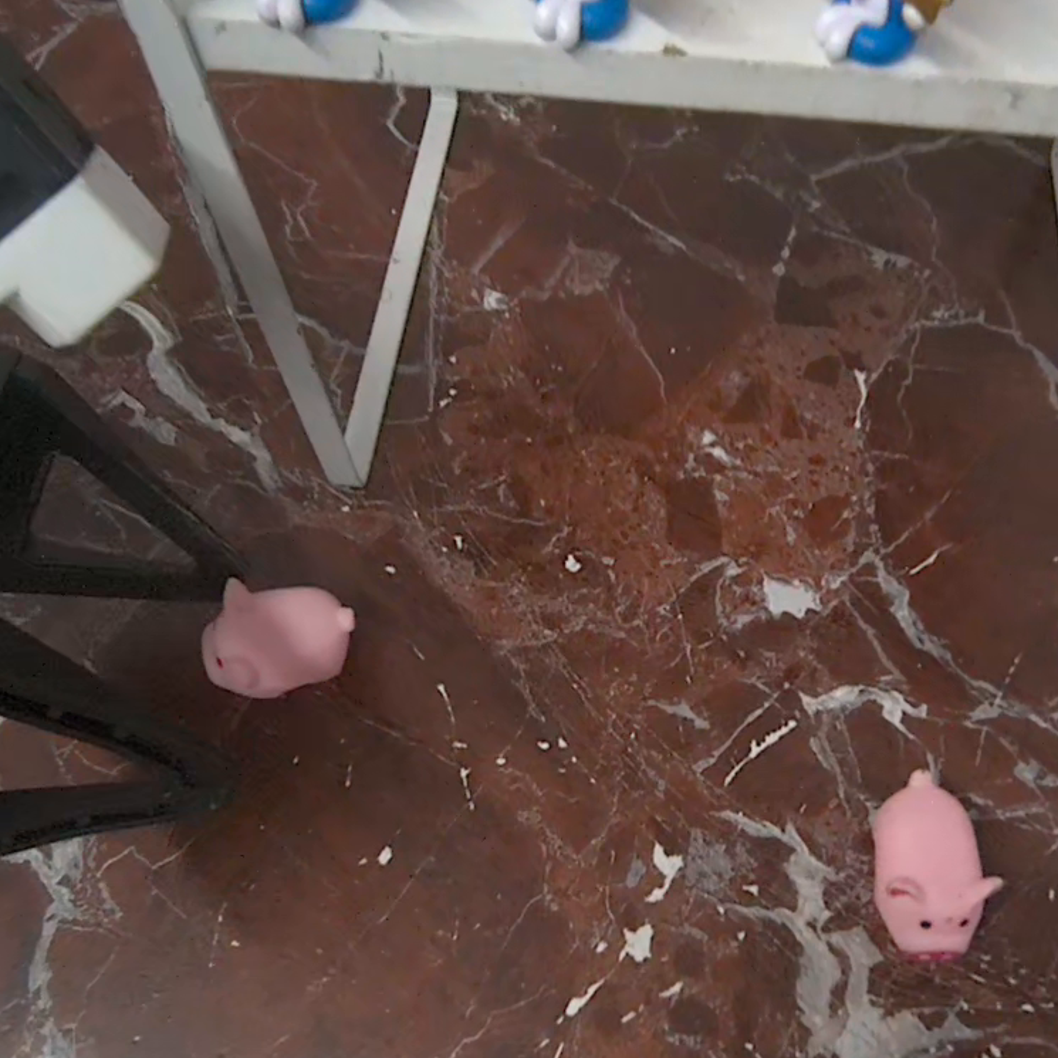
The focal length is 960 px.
need width of the small rounded pink plastic pig at pixel x=928, y=851
3.2 cm.

How far away from the viewer does the small rounded pink plastic pig at pixel x=928, y=851 sit?
28.1 cm.

